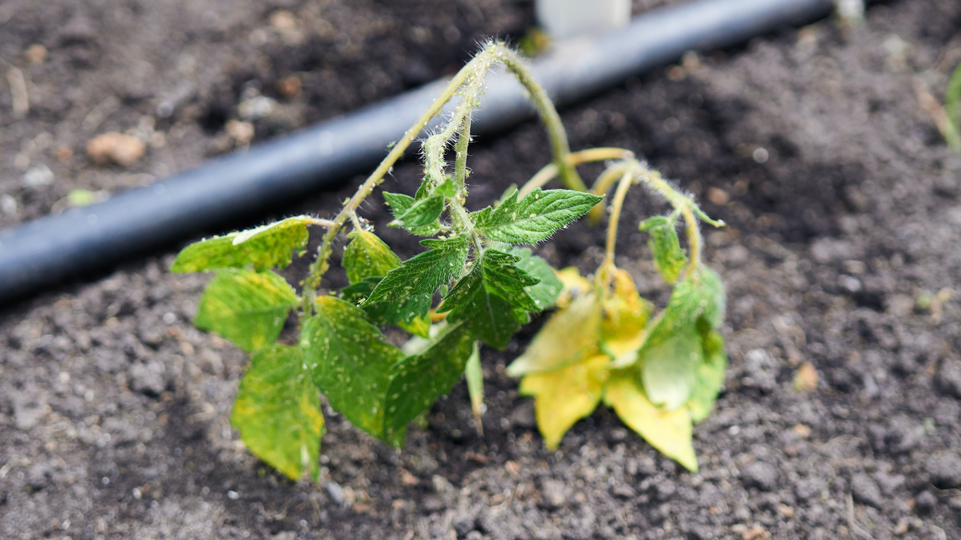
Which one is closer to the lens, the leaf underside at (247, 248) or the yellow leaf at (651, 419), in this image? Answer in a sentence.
Of the leaf underside at (247, 248) and the yellow leaf at (651, 419), nearest the camera position is the leaf underside.
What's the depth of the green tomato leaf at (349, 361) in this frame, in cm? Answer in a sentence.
In this image, the depth of the green tomato leaf at (349, 361) is roughly 22.3 cm.
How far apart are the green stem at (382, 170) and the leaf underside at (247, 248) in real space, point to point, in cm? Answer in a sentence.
distance from the green stem at (382, 170) to the leaf underside at (247, 248) is roughly 3.9 cm
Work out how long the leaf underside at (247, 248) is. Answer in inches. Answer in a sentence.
The overall length of the leaf underside at (247, 248) works out to 1.4 in.
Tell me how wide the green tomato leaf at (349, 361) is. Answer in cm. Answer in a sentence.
The real width of the green tomato leaf at (349, 361) is roughly 2.1 cm.
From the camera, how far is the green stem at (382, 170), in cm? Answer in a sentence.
The z-distance from the camera to the green stem at (382, 170) is 20.3 cm.
